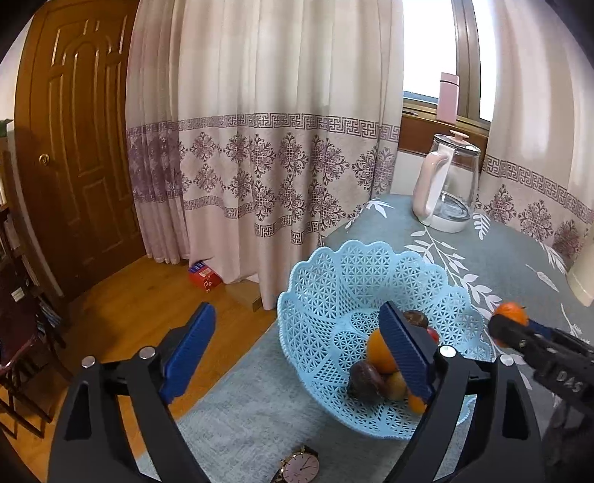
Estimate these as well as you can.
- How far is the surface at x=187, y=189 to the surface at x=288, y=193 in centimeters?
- 56.7 centimetres.
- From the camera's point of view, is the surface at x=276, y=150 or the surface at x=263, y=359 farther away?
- The surface at x=276, y=150.
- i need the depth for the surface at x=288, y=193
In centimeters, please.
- 79.9 centimetres.
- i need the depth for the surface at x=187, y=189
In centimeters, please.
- 102.9 centimetres.
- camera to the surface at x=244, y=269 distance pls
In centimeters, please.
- 116.0 centimetres.
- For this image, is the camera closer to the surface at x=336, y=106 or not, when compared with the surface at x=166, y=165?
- Yes.
